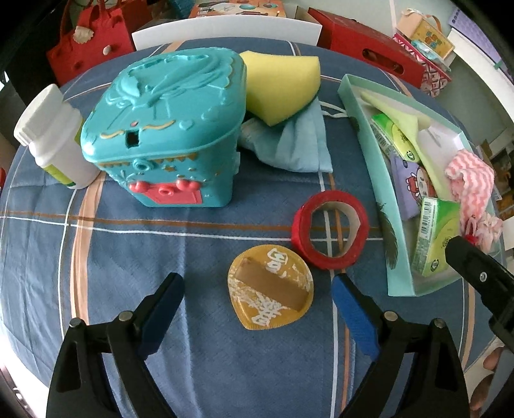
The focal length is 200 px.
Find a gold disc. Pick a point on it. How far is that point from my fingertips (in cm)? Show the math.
Where the fingertips would meet: pixel (255, 273), depth ≈ 13.1 cm
Gold disc: pixel (270, 296), depth ≈ 10.5 cm
Forward = object depth − fingertip depth = 10.5 − 13.1 = -2.6 cm
Right of the fingertips ≈ 0.9 cm
Down from the fingertips ≈ 0.7 cm
Straight-line distance = √(forward² + right² + down²) = √((-2.6)² + 0.9² + 0.7²) = 2.8 cm
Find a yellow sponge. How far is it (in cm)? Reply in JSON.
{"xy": [280, 84], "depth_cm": 11.0}
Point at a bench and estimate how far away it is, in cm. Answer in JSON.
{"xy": [192, 337], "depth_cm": 10.8}
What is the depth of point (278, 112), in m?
0.12
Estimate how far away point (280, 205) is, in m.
0.14
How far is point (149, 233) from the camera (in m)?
0.13
